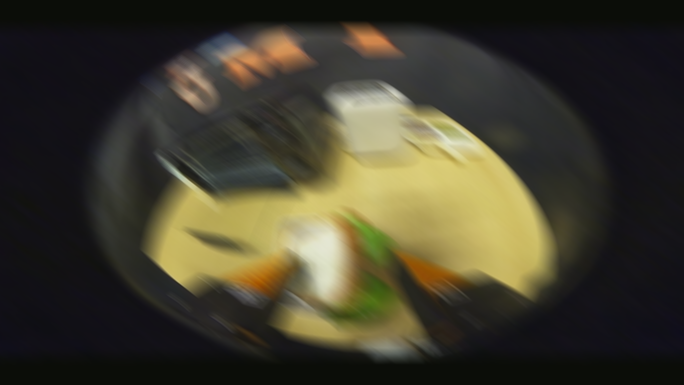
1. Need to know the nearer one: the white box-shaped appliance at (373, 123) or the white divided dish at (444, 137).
The white box-shaped appliance.
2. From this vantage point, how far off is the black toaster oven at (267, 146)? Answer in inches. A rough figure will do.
9 inches.
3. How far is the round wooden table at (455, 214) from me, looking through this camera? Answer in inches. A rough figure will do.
9 inches.
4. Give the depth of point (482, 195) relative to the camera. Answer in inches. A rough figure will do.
9 inches.
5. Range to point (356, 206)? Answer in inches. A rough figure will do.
11 inches.
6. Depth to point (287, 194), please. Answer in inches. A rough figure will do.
12 inches.
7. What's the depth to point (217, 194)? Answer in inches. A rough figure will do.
14 inches.
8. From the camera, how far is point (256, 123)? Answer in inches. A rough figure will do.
7 inches.
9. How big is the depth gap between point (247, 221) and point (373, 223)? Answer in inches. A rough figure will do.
2 inches.
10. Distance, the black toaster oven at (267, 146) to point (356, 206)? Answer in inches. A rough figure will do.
7 inches.
